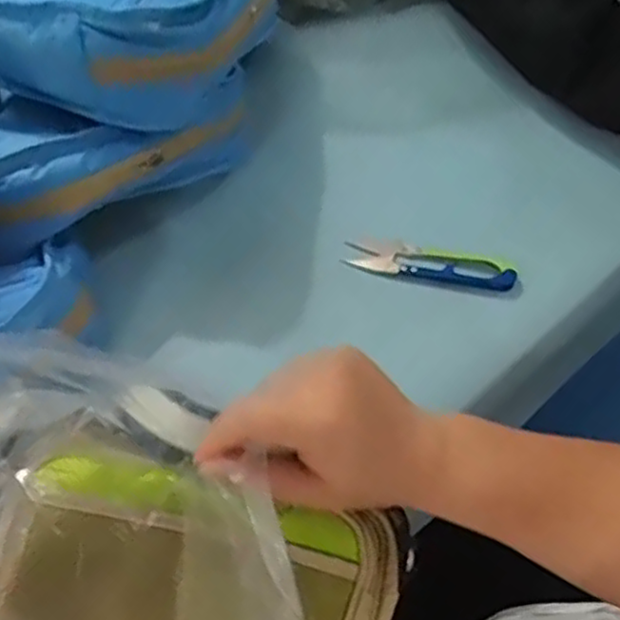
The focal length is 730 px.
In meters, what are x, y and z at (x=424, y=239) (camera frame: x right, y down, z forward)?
(0.082, -0.048, 0.531)

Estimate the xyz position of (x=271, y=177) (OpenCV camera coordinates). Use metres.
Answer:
(-0.029, -0.099, 0.581)

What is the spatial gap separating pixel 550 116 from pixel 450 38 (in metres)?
0.111

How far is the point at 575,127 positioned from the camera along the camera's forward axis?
575 millimetres

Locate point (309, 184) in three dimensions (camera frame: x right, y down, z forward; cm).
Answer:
(0.0, -9.1, 56.7)

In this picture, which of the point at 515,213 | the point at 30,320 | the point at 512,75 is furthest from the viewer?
the point at 512,75

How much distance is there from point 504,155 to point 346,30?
190 mm

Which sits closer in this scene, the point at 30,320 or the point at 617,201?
the point at 30,320

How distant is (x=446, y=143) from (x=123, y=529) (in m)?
0.343

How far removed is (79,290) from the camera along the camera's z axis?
18.57 inches

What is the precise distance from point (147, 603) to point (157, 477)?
0.212ft

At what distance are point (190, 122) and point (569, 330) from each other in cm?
29.9

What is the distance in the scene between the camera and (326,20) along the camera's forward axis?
0.632 metres

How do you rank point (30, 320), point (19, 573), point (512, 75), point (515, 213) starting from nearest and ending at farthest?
point (19, 573) < point (30, 320) < point (515, 213) < point (512, 75)

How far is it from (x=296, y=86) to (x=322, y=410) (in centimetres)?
34.6

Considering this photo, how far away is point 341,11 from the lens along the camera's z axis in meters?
0.629

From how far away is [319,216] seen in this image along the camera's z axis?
55.0cm

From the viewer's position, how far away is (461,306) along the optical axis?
1.679 feet

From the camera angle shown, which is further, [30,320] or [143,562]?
[30,320]

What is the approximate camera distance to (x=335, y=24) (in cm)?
63.2

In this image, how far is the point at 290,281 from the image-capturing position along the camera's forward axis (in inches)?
21.13

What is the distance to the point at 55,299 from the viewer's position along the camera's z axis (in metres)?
0.450

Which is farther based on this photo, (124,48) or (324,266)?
(324,266)
